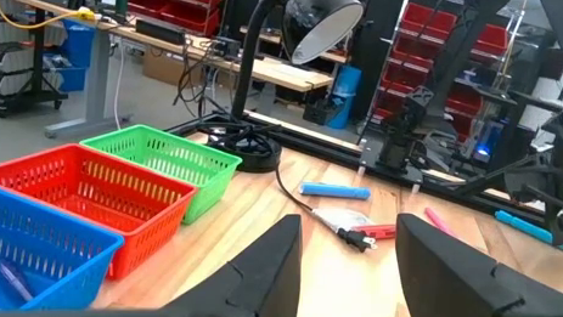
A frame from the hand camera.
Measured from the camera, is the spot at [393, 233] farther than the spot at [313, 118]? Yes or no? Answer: No
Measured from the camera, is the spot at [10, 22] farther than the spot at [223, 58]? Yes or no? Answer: Yes
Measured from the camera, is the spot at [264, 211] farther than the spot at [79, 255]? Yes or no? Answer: Yes
